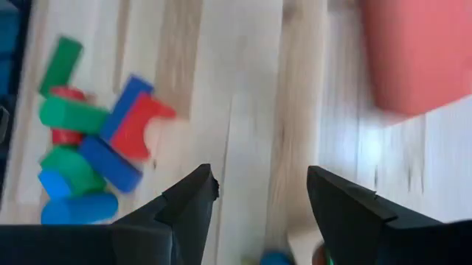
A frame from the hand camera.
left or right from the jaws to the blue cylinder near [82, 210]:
left
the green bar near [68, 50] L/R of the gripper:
left
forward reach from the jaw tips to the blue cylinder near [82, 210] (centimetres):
8
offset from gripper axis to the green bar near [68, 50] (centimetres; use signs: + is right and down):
[-21, -5]
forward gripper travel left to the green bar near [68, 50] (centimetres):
19
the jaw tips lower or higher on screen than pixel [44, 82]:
lower
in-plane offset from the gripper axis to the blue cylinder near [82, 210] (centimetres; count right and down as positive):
[-15, 8]
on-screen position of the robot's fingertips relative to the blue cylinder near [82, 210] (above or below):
above
